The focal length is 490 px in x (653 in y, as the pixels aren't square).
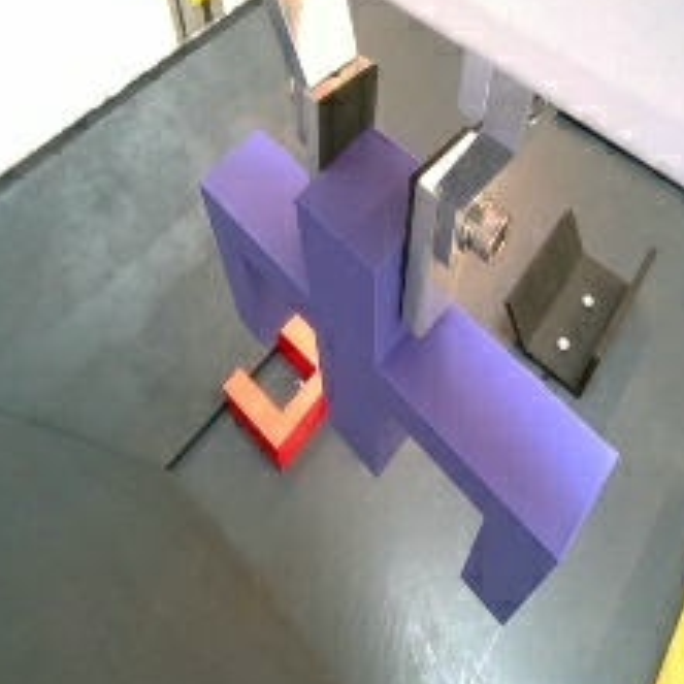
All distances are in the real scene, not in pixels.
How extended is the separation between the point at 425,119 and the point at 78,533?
1.555 ft

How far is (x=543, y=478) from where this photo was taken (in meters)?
0.143

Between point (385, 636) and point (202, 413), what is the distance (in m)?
0.204

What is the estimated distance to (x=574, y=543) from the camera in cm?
37.3

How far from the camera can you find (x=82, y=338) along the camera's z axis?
1.235 feet

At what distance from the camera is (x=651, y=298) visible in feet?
1.558

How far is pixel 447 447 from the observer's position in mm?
152

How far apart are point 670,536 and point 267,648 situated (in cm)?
31.5

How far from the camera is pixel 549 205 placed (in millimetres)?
535

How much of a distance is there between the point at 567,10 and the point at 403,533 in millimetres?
352

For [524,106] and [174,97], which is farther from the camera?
[174,97]

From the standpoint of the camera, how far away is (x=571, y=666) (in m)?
0.335

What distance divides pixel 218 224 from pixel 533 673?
31.1 cm

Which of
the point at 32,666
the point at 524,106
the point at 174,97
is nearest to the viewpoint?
the point at 524,106

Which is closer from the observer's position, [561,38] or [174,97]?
[561,38]

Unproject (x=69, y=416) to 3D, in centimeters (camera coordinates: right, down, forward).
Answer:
(-20.8, 4.3, 37.1)

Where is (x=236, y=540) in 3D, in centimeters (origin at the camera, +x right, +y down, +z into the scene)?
(-8.4, 11.9, 38.5)

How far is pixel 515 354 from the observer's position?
452 mm

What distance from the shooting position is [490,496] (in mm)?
147

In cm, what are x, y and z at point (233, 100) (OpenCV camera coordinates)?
(-9.7, -16.3, 43.9)

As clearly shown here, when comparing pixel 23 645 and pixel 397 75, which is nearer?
pixel 23 645

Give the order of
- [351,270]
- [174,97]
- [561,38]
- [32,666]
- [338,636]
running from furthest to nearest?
[174,97], [338,636], [32,666], [351,270], [561,38]

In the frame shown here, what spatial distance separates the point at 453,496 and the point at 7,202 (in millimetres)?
378
